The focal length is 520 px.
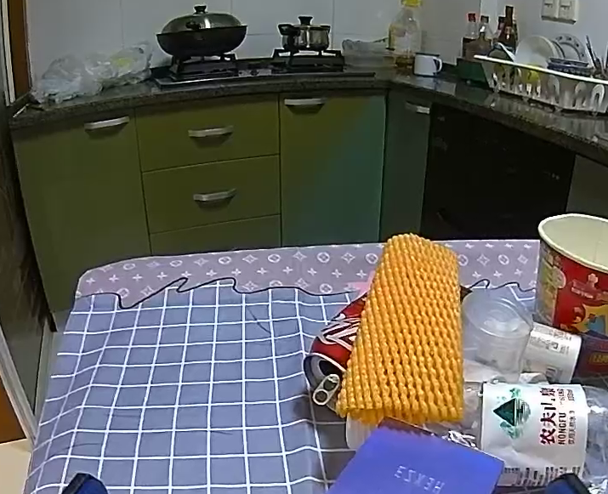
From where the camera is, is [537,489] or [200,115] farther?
[200,115]

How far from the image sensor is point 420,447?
0.267 meters

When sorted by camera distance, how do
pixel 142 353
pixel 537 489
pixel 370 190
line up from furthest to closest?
pixel 370 190, pixel 142 353, pixel 537 489

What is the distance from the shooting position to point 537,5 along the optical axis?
66.25 inches

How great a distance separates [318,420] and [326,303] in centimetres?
16.1

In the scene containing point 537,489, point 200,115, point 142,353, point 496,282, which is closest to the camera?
point 537,489

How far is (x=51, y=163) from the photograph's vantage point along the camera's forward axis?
58.60 inches

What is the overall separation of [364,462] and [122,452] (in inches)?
7.06

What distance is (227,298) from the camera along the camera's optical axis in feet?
1.658

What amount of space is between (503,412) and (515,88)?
146.3 centimetres

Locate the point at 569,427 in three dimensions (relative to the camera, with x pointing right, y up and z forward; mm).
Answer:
(156, -101, 265)

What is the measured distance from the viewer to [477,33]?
1.862m

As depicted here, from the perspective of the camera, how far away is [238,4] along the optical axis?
198.7 cm

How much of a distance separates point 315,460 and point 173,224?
4.830 ft

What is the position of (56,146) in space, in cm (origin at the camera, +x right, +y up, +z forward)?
(-75.7, 33.3, 147.4)

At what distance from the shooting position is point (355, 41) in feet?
7.269

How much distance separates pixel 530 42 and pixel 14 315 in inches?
71.33

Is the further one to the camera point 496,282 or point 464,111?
point 464,111

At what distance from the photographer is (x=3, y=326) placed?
115.7 centimetres

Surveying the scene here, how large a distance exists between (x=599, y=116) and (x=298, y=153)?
97.6cm

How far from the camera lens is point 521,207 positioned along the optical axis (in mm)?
1236

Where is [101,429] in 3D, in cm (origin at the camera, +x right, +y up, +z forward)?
(-15.3, -13.1, 35.2)
